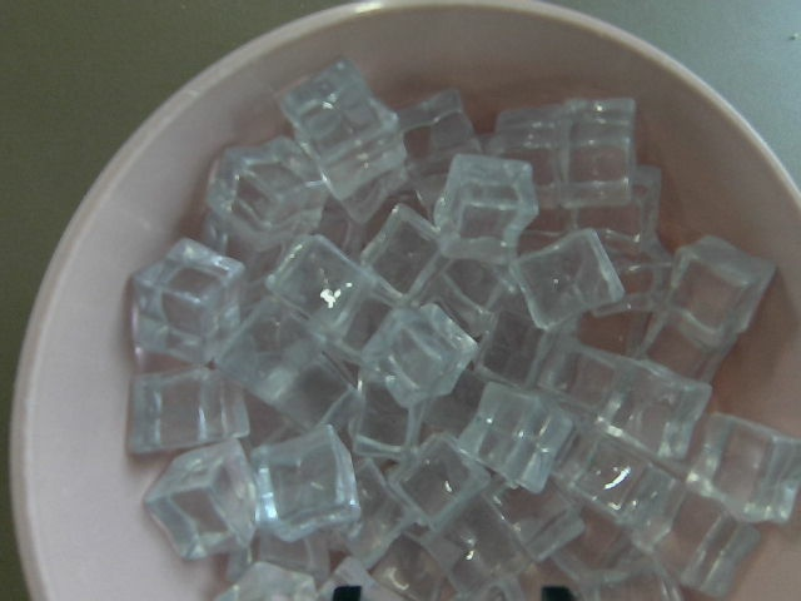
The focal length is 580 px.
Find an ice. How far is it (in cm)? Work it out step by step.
Location: (419, 351)
Edges: (389, 391), (447, 316)
Apparent span = √((447 - 389)² + (391 - 316)²) = 95 px
Physical span ≈ 2.9 cm
Depth = focal length × physical span / apparent span = 580 × 2.9 / 95 = 17.7 cm
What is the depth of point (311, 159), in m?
0.15
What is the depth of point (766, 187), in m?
0.15
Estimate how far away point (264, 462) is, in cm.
16.5
